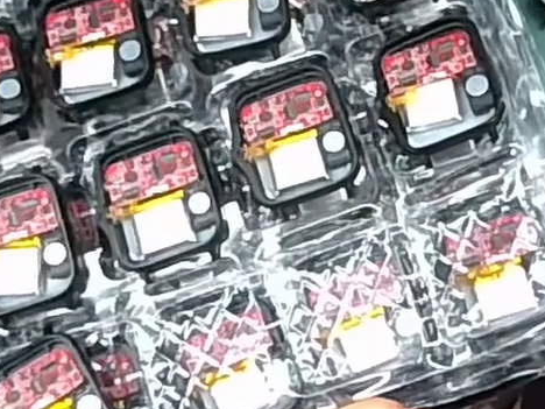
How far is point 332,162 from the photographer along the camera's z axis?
0.249 meters

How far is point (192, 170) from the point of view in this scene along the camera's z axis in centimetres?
26.2

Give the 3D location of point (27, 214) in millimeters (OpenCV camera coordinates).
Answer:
(-80, 4, 269)

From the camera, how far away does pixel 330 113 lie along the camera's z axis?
25.5 centimetres

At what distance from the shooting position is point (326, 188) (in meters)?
0.252

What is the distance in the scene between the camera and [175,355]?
26.3cm

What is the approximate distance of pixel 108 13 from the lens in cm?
27.7

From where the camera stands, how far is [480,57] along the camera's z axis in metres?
0.246

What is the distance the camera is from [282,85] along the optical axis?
0.857 ft

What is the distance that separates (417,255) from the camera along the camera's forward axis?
25.0cm

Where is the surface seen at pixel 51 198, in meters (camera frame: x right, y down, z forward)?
(-0.072, -0.002, 0.268)

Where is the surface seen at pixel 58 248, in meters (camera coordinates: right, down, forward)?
(-0.069, 0.015, 0.264)

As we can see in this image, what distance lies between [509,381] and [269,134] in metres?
0.116
